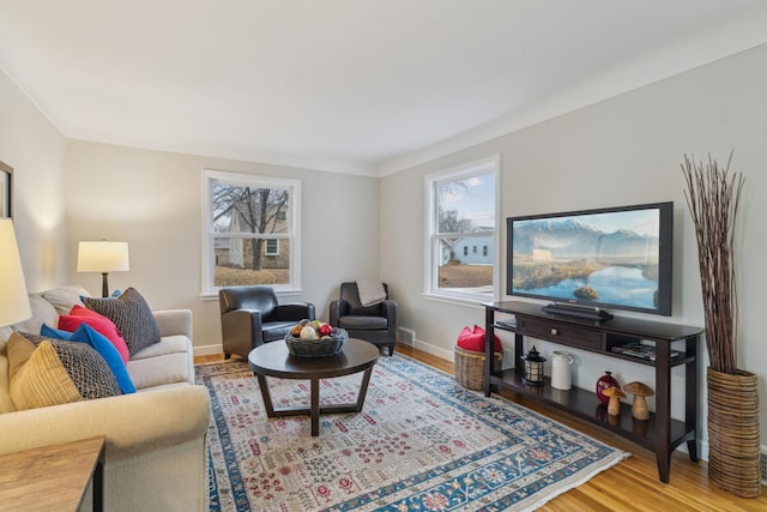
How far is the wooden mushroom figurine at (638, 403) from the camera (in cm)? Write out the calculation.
Endpoints: (638, 381), (638, 420)
True size: about 24.1 cm
Size in the image = 420 - 381 = 39 px
Focal length: about 380 px
Depth = focal length * true size / size in the image = 380 * 24.1 / 39 = 234.8 cm
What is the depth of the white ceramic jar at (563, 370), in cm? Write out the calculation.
Endpoints: (562, 351), (560, 390)
True size: about 29.6 cm
Size in the image = sqrt((562 - 560)^2 + (390 - 351)^2) = 39 px
Depth = focal length * true size / size in the image = 380 * 29.6 / 39 = 288.4 cm
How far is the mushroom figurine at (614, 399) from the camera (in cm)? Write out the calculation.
Endpoints: (613, 386), (613, 416)
True size: about 19.2 cm
Size in the image = 416 - 386 = 30 px
Depth = focal length * true size / size in the image = 380 * 19.2 / 30 = 243.2 cm
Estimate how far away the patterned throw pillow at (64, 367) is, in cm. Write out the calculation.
Endpoints: (8, 385), (118, 385)
True size: about 37.9 cm
Size in the image = 118 - 8 = 110 px
Depth = focal length * true size / size in the image = 380 * 37.9 / 110 = 130.9 cm
